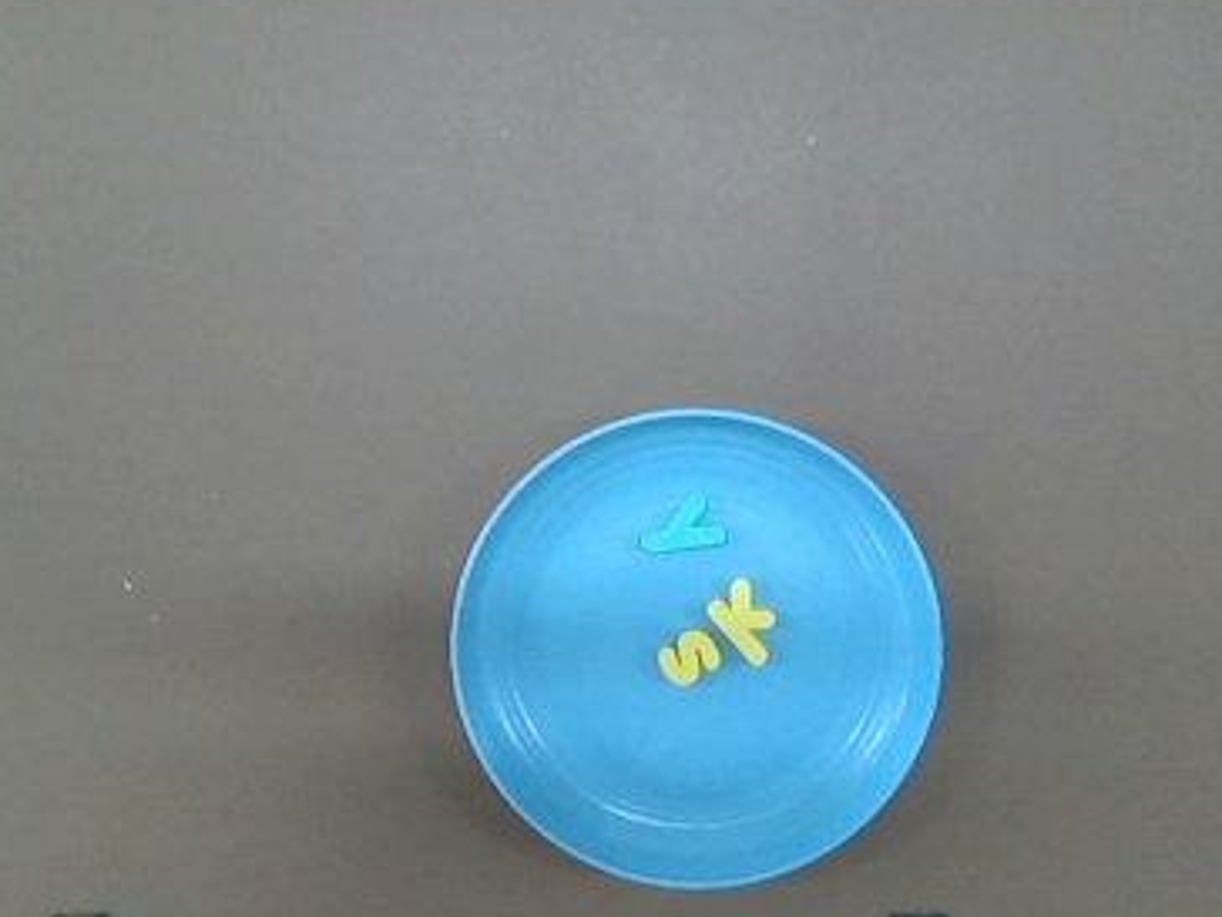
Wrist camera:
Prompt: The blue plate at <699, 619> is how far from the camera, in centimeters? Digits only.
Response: 54.1

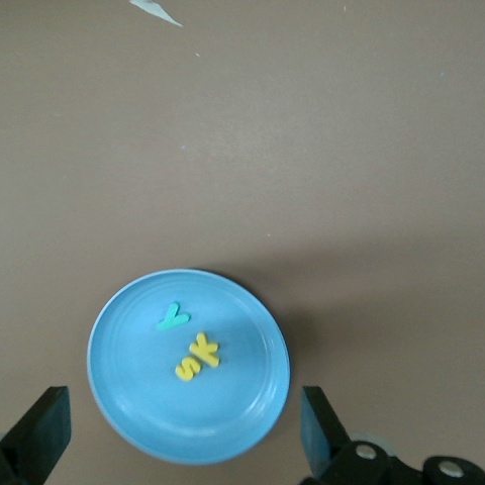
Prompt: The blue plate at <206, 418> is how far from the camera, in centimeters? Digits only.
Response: 40.0

